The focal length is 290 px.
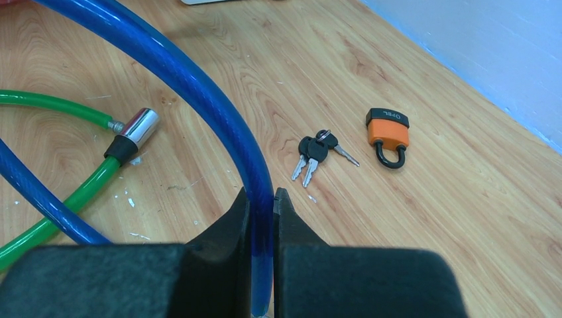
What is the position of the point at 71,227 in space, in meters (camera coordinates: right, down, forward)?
(-0.137, 0.046, 0.186)

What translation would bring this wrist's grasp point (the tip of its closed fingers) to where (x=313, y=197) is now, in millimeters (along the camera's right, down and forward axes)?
(38, 17, 112)

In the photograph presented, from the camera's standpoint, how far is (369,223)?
10.04 inches

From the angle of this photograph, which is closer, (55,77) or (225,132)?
(225,132)

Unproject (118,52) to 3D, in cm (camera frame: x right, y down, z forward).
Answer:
(-19.1, -12.5, 33.7)

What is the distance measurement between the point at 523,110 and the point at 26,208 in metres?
0.575

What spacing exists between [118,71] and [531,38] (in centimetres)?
51.6

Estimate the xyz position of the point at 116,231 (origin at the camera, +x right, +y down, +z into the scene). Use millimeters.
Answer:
(-120, 55, 210)

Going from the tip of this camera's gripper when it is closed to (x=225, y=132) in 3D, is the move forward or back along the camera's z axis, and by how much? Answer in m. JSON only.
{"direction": "back", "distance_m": 0.045}

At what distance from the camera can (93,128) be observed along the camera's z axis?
0.863 feet

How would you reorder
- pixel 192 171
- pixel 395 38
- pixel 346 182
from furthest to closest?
pixel 395 38 → pixel 346 182 → pixel 192 171

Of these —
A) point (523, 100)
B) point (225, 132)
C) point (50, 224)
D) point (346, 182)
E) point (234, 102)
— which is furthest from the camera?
point (523, 100)

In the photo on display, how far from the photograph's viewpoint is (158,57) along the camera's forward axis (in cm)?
8.9

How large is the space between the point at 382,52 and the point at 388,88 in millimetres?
97

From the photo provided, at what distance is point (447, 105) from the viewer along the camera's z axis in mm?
396

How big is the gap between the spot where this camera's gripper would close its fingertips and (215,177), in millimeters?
117

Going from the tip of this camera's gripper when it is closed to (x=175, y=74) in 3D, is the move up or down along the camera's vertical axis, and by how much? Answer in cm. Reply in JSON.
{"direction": "up", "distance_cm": 4.6}

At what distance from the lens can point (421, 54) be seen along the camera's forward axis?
47.6 cm

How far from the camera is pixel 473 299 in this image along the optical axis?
229mm

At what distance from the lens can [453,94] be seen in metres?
0.418

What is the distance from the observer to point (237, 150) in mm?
108

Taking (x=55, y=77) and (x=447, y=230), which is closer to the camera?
(x=447, y=230)

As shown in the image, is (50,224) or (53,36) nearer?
(50,224)

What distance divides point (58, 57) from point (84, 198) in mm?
199

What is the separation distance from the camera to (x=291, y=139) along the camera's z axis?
30.1 cm

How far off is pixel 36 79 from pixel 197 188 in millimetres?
211

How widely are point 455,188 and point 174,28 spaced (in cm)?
40.2
